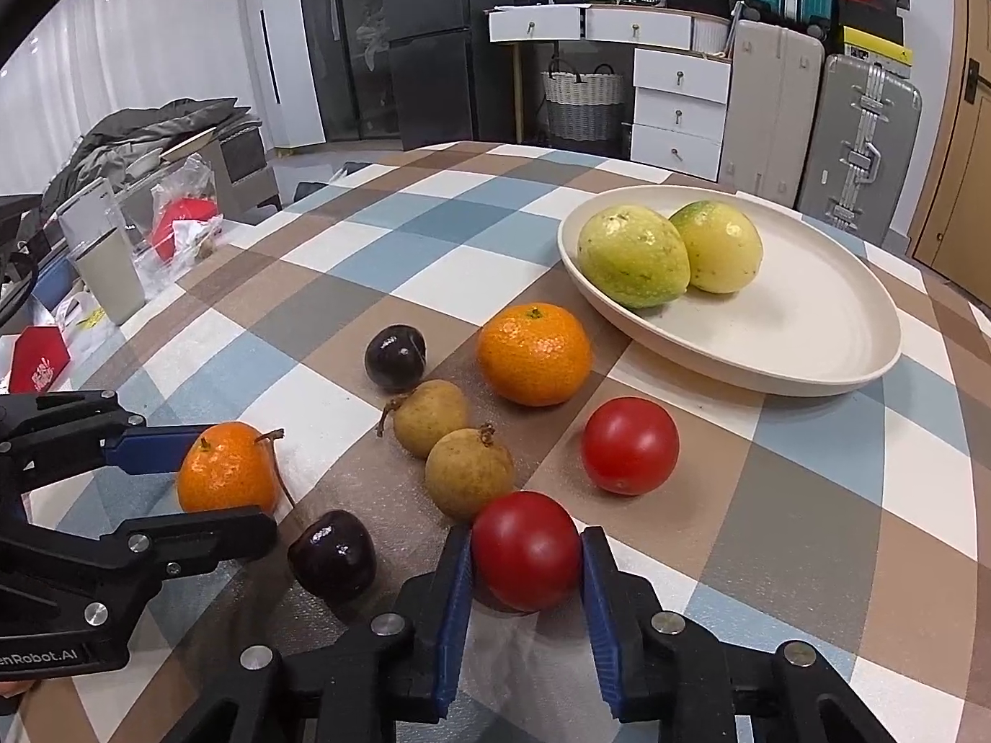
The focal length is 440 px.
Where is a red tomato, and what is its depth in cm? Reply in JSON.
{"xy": [526, 555], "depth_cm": 10.5}
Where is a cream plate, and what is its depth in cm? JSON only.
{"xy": [829, 339], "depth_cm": 19.1}
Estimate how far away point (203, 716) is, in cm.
4.8
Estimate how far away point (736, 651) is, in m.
0.074
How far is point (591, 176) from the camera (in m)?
0.341
